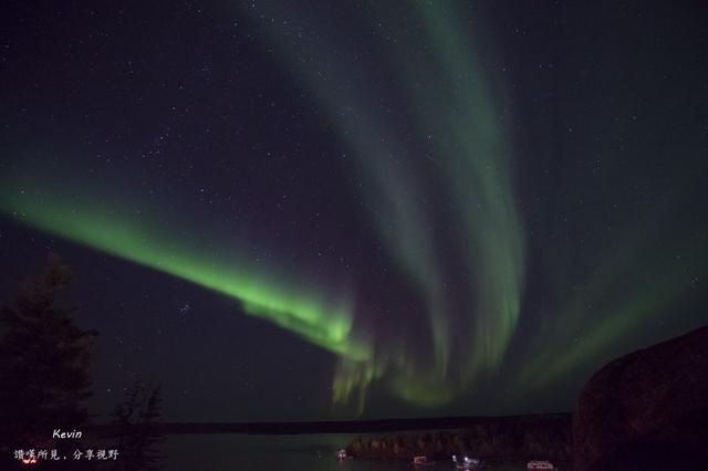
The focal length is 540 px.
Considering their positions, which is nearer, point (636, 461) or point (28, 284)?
point (636, 461)

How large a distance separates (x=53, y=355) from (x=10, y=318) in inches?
97.5

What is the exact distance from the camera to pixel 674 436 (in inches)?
598

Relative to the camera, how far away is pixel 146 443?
853 inches

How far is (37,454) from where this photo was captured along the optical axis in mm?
19922

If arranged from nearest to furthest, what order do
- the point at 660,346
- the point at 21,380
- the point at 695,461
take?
the point at 695,461 < the point at 660,346 < the point at 21,380

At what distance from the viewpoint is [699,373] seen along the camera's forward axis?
1533 cm

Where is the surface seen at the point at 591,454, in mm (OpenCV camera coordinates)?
(7838, 7253, 17844)

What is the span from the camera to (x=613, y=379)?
1853cm

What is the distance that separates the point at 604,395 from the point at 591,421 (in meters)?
1.01

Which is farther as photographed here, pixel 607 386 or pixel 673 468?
pixel 607 386

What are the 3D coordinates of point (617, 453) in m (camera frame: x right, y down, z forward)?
(8.20, 6.79, 16.80)

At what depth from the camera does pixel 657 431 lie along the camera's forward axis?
1569cm

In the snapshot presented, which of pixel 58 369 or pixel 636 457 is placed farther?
pixel 58 369

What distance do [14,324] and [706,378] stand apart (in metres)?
24.6

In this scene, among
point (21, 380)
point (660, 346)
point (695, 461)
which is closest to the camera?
point (695, 461)

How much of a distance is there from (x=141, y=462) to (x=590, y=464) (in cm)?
1666

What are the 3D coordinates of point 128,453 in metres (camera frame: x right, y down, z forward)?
(-9.21, 8.94, 22.09)

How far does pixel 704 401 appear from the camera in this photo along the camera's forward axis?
14898 mm

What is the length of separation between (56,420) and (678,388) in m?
21.8

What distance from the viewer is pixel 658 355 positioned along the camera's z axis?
17.2 meters

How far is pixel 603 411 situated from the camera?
59.3ft

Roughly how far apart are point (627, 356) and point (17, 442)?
73.6 ft
